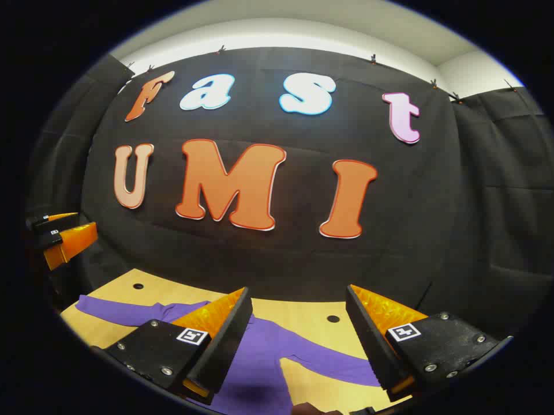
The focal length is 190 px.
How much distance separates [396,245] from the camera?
61.6 centimetres

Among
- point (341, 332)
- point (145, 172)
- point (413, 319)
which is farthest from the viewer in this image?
point (145, 172)

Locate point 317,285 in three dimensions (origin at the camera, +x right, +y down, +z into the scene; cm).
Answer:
(15.7, 35.6, 68.0)

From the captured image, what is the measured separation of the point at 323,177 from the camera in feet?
1.822

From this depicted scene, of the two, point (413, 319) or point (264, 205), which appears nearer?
point (413, 319)

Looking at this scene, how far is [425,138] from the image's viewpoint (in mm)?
511

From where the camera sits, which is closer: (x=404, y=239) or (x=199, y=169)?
(x=199, y=169)

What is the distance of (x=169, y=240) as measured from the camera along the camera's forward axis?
627 millimetres

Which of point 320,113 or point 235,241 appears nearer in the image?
point 320,113

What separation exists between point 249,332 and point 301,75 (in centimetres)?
99.7

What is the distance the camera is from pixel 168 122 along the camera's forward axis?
20.64 inches

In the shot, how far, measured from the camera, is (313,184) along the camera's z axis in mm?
561

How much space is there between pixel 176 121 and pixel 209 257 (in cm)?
57.5

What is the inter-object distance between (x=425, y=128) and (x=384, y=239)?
55.3 cm

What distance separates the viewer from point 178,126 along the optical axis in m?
0.525

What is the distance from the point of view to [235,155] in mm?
536

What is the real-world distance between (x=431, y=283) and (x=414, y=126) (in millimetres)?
834

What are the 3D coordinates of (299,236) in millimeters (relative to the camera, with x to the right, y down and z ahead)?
(76, 111, 612)

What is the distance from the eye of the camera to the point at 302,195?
22.46 inches

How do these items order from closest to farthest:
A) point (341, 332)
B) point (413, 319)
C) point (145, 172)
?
point (413, 319), point (341, 332), point (145, 172)

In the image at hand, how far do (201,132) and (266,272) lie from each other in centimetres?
60.7

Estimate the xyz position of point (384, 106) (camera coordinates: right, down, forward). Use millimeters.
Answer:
(377, -426, 501)

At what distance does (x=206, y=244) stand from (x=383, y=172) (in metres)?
0.684
